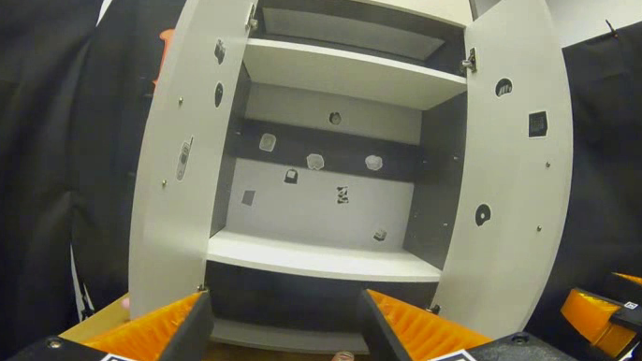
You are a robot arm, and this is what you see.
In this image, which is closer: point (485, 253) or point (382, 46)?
Point (485, 253) is in front.
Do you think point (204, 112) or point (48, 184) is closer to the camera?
It's point (204, 112).
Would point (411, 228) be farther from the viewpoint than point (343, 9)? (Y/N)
Y
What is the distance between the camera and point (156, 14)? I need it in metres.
It's 0.883 metres away.
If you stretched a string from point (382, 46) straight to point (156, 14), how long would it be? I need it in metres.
The distance is about 0.895 metres.
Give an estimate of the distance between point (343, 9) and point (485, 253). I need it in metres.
roughly 0.629 metres
